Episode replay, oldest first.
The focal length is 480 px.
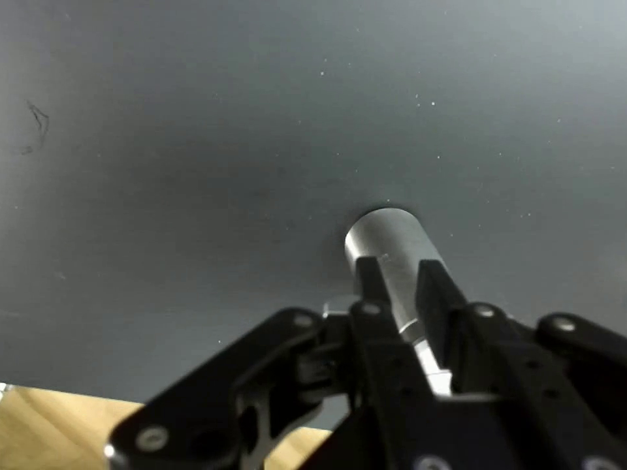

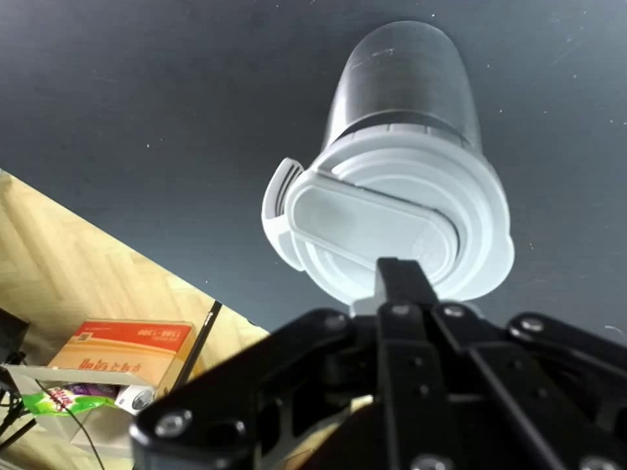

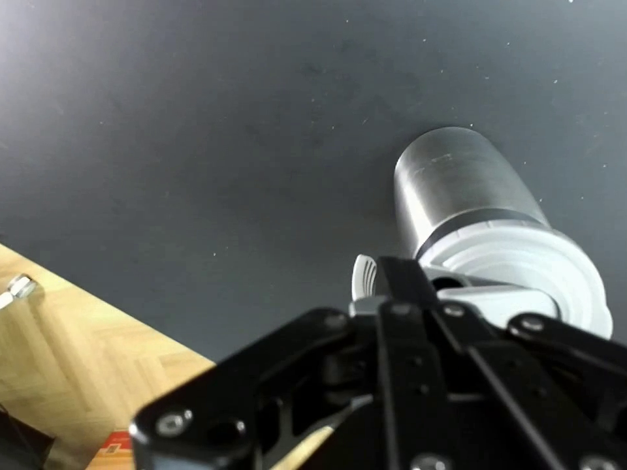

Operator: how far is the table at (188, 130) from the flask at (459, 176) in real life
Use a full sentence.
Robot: The real-world distance between the flask at (459, 176) and the table at (188, 130) is approximately 0.277 meters.
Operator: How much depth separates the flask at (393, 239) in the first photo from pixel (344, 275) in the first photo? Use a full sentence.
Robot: The depth gap between the flask at (393, 239) in the first photo and the farther pixel (344, 275) in the first photo is 0.117 meters.
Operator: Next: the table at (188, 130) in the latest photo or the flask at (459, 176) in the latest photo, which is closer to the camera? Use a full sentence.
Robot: In the comparison between the table at (188, 130) in the latest photo and the flask at (459, 176) in the latest photo, the closer to the camera is the flask.
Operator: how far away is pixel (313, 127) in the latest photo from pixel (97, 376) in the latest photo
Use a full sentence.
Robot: Going straight from pixel (97, 376) in the latest photo to pixel (313, 127) in the latest photo covers 1.490 meters.
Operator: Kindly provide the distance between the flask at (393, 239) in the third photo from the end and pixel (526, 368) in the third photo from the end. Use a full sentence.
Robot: The distance separating the flask at (393, 239) in the third photo from the end and pixel (526, 368) in the third photo from the end is roughly 0.382 meters.
